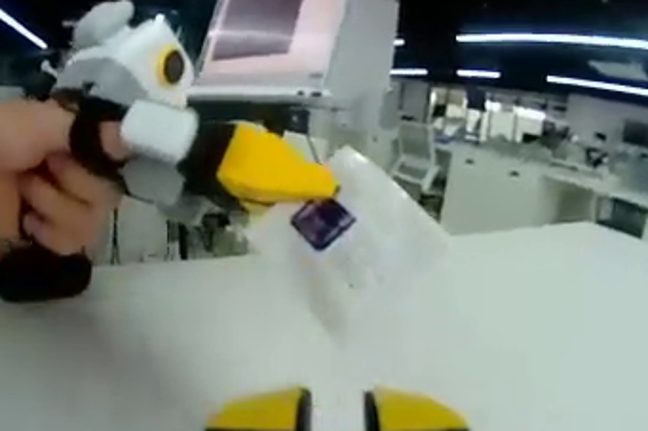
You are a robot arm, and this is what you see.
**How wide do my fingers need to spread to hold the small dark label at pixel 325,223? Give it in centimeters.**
2.0 cm wide.

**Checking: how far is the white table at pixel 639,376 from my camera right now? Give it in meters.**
About 0.246 m.

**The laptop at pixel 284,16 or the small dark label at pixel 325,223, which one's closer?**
The small dark label is closest.

